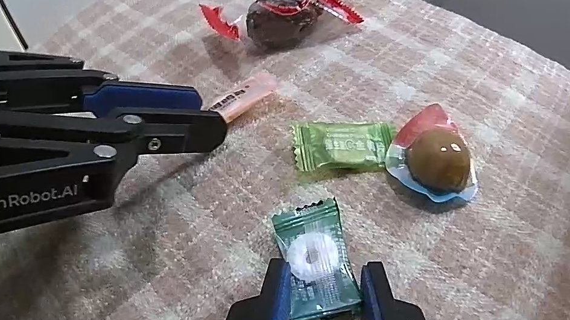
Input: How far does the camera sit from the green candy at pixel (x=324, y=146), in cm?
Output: ~15.1 centimetres.
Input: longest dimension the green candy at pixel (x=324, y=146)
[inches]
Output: ~1.6 inches.
